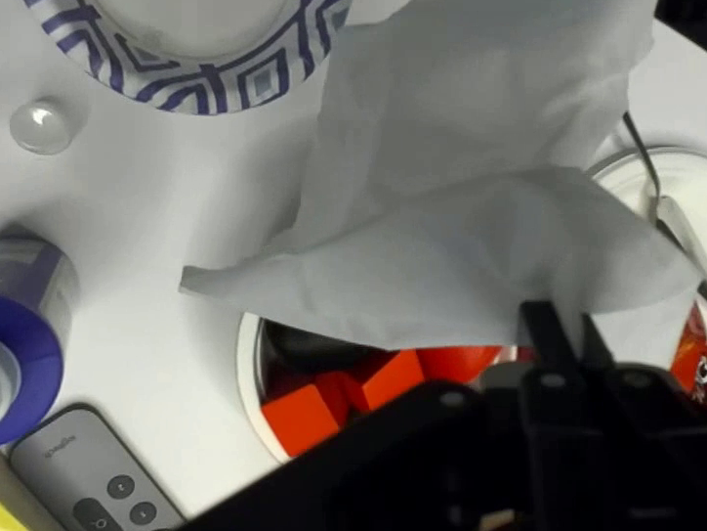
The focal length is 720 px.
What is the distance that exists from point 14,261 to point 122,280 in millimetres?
83

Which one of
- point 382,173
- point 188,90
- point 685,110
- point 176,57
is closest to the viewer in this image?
point 382,173

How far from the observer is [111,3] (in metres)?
0.35

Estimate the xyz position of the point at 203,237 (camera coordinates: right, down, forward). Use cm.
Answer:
(-7.7, -1.5, 38.3)

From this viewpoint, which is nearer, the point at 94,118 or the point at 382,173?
the point at 382,173

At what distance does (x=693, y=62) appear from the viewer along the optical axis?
45.7 centimetres

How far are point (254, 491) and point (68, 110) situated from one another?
0.986ft

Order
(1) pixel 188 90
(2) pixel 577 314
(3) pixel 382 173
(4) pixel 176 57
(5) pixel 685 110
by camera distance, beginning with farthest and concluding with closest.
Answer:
(5) pixel 685 110
(4) pixel 176 57
(1) pixel 188 90
(3) pixel 382 173
(2) pixel 577 314

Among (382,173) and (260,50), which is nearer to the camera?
(382,173)

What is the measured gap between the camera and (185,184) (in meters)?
0.38

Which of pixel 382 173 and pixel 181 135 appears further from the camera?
pixel 181 135

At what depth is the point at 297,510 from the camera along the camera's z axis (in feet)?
0.31

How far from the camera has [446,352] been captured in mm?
361

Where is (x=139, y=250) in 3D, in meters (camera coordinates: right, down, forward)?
(-0.107, -0.007, 0.374)

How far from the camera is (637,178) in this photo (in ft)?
1.46

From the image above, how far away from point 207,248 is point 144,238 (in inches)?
1.24

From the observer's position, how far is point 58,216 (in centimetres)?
36.0

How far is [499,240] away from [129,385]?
269 mm

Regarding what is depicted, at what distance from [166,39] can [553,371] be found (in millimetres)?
293

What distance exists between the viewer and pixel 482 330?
170 millimetres

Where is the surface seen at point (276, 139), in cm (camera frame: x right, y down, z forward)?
(-4.0, -6.7, 38.5)

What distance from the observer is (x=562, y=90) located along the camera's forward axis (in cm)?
18.2

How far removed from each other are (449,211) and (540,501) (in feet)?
0.34
